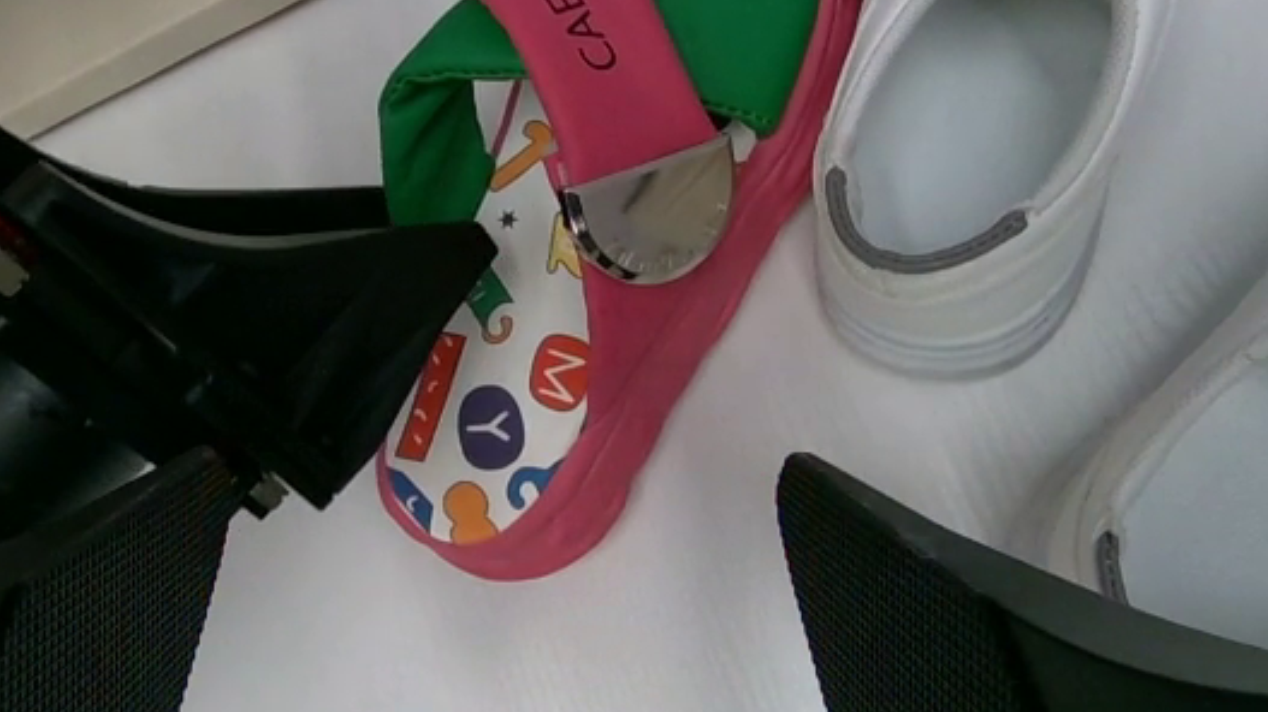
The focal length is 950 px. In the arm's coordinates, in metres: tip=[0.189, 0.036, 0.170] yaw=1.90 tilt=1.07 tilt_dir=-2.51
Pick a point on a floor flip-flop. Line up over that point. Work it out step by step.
Floor flip-flop: at (672, 6)
Going straight down, the gripper lands at: (762, 468)
Gap right in the image ≈ -0.006 m
Gap up in the image ≈ 0.125 m
Image right, in the arm's axes = (cos(yaw), sin(yaw)) = (cos(1.90), sin(1.90)) = (-0.323, 0.946)
Image up, in the arm's axes = (-sin(yaw), cos(yaw)) = (-0.946, -0.323)
Move = gap right × image right + gap up × image up = -0.006 × (-0.323, 0.946) + 0.125 × (-0.946, -0.323) = (-0.116, -0.046) m
New position = tip + move = (0.189, 0.036) + (-0.116, -0.046) = (0.073, -0.010) m
Distance to move = √((-0.116)² + (-0.046)²) = 0.125 m
Lined up to begin with (within 0.02 m)? 0.125 ≥ 0.02, so no
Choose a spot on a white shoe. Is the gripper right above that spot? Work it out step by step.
White shoe: at (1035, 37)
Going straight down, the gripper lands at: (762, 468)
Gap right in the image ≈ 0.081 m
Gap up in the image ≈ 0.121 m
Image right, in the arm's axes = (cos(yaw), sin(yaw)) = (cos(1.90), sin(1.90)) = (-0.323, 0.946)
Image up, in the arm's axes = (-sin(yaw), cos(yaw)) = (-0.946, -0.323)
Move = gap right × image right + gap up × image up = 0.081 × (-0.323, 0.946) + 0.121 × (-0.946, -0.323) = (-0.141, 0.038) m
New position = tip + move = (0.189, 0.036) + (-0.141, 0.038) = (0.048, 0.074) m
Distance to move = √((-0.141)² + 0.038²) = 0.146 m
Lined up (within 0.02 m)? 0.146 ≥ 0.02, so no
